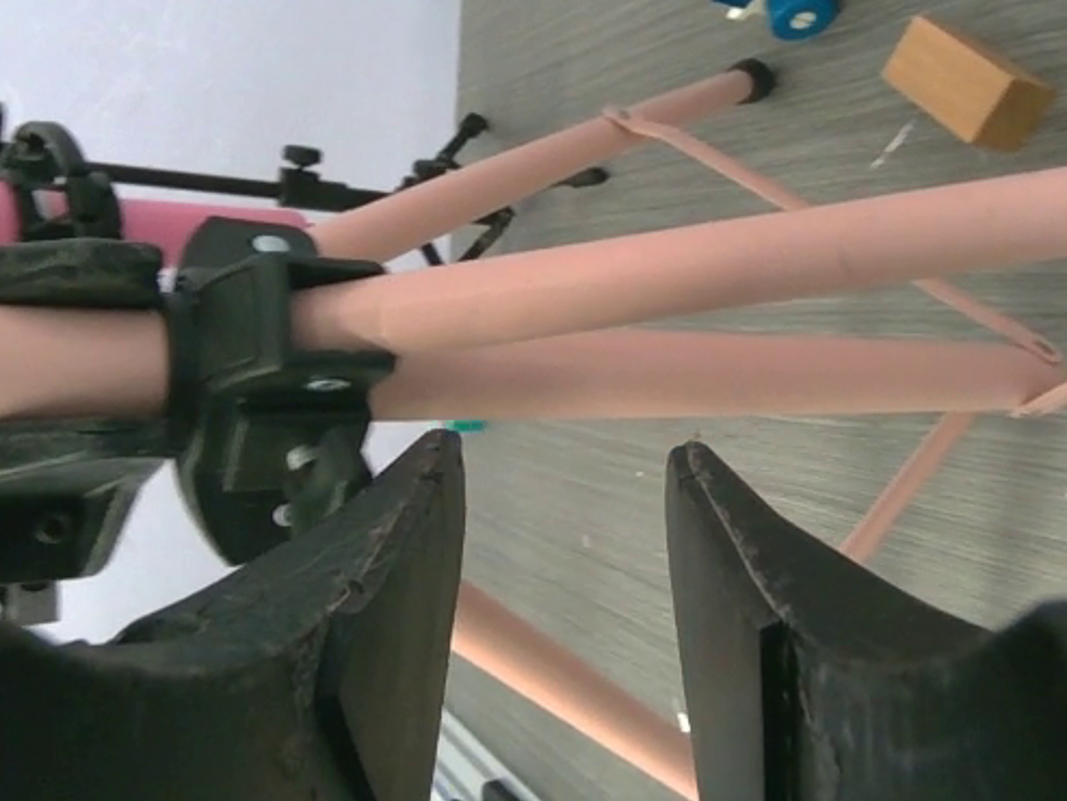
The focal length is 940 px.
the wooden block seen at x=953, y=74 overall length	2.1 inches
